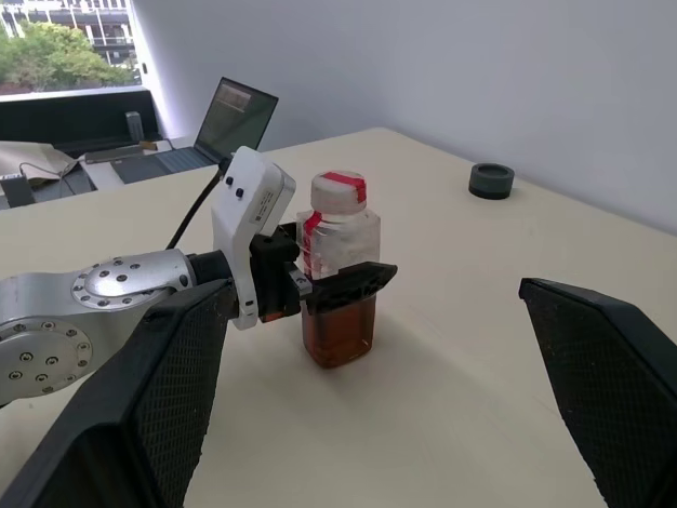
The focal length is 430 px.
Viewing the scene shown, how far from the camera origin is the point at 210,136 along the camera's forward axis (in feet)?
3.810

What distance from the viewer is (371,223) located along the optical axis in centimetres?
30.1

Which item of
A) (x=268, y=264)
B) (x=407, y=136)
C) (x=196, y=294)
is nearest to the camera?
(x=196, y=294)

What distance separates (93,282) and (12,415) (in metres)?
0.161

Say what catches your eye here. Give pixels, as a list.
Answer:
- clear plastic bottle (346, 242)

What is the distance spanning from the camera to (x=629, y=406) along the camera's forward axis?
0.219 feet

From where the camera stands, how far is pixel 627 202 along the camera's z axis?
584 millimetres

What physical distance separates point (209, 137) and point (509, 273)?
946mm

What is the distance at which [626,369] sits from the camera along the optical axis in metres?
0.067

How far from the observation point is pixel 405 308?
418 millimetres

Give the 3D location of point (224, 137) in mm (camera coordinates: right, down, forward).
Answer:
(-296, -301, 1101)

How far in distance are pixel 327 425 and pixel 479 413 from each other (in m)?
0.115

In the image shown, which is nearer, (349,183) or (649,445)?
(649,445)

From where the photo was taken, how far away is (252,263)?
0.859 feet

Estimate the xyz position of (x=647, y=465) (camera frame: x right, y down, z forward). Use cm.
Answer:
(4.6, 3.2, 6.4)

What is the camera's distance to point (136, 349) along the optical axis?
66mm

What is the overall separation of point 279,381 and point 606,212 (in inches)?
20.86

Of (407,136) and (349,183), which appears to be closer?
(349,183)
